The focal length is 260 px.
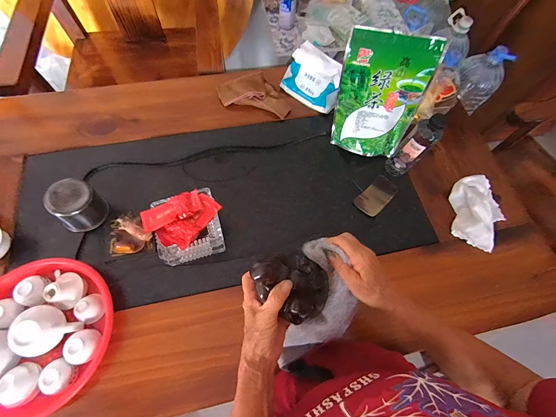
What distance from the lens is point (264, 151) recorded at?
26.39 inches

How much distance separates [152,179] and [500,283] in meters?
0.81

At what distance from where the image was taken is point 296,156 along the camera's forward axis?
0.66m

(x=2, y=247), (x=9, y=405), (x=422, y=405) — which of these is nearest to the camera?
(x=422, y=405)

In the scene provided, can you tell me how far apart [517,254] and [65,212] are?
93.5 centimetres

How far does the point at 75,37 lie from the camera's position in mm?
1178

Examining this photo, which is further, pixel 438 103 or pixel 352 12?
pixel 352 12

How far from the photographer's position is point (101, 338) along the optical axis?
1.529 ft

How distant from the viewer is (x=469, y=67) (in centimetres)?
123.7

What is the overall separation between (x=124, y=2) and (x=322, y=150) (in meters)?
1.07

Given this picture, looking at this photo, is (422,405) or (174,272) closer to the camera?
(422,405)

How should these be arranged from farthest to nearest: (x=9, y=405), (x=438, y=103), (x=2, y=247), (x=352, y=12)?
(x=352, y=12)
(x=438, y=103)
(x=2, y=247)
(x=9, y=405)

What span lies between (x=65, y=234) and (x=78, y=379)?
0.28m

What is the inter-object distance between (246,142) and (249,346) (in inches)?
19.41

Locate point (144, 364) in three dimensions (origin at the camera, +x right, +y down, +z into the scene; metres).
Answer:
(-0.241, 0.282, 0.479)

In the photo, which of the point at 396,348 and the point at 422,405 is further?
the point at 396,348

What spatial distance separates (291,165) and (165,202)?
30.4cm

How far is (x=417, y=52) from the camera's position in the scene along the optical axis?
1.596 feet

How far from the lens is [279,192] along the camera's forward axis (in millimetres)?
637

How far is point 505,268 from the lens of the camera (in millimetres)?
571

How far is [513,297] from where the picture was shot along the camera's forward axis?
0.56 metres

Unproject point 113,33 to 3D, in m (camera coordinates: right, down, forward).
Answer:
(-0.831, -0.882, 1.336)

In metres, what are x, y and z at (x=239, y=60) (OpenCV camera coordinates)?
(-0.229, -0.872, 1.561)
